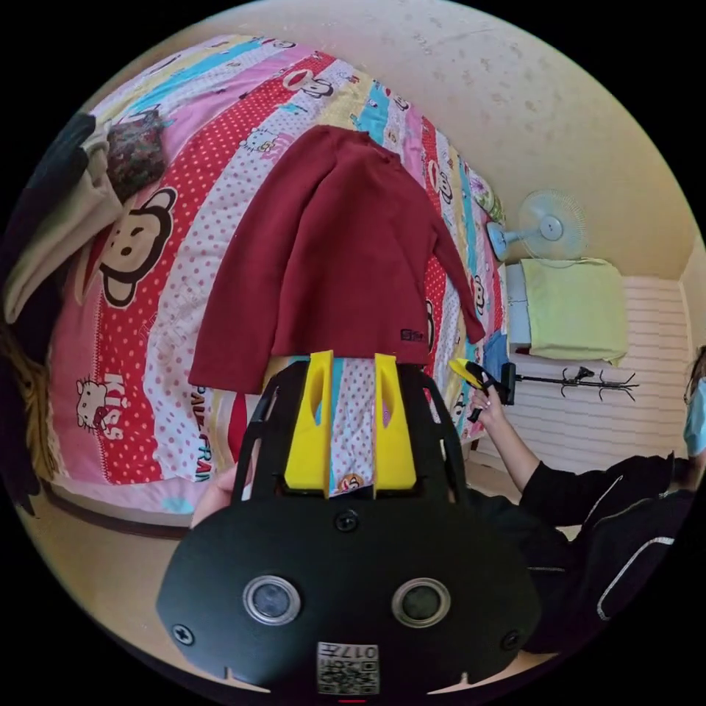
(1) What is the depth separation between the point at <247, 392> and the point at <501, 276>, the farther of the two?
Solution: Around 0.938 m.
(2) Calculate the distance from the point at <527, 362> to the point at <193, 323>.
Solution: Around 3.243 m.
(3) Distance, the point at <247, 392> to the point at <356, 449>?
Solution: Around 0.324 m.
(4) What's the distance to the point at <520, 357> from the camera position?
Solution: Around 2.329 m.
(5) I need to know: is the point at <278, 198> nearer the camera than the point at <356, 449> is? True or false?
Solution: True.
